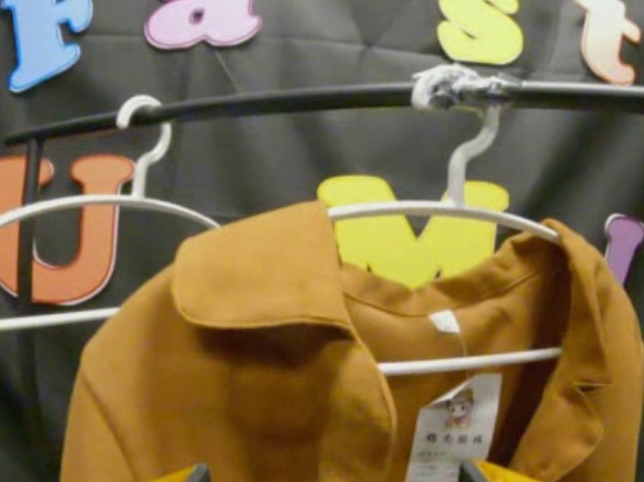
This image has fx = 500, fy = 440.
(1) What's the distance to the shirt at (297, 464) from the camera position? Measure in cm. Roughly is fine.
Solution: 20 centimetres
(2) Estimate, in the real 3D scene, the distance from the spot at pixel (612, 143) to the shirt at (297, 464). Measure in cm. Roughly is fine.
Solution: 85 centimetres
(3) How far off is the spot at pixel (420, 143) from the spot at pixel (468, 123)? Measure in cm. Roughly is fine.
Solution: 10 centimetres
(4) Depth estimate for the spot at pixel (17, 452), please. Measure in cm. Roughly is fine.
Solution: 72 centimetres
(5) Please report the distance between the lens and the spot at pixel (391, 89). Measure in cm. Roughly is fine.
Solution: 26 centimetres
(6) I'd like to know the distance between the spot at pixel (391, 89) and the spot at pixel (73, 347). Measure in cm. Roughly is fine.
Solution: 70 centimetres
